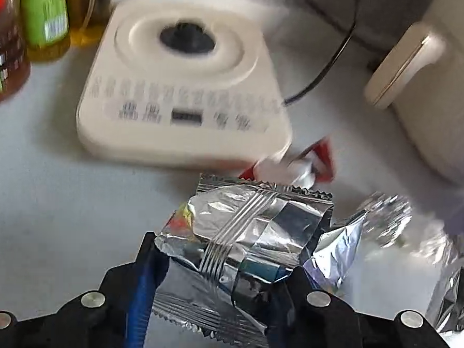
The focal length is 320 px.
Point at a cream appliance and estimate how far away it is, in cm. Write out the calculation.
Pixel: (182, 87)
Edge pixels: (88, 75), (281, 95)
Apparent size = sqrt((281 - 88)**2 + (95 - 75)**2) = 194 px
Real size ~ 17.0 cm
Depth = focal length * real size / apparent size = 320 * 17.0 / 194 = 28.0 cm
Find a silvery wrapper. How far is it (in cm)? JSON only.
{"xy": [239, 236], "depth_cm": 9.7}
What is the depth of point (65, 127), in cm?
24.7
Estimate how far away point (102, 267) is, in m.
0.189
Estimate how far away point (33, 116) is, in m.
0.247
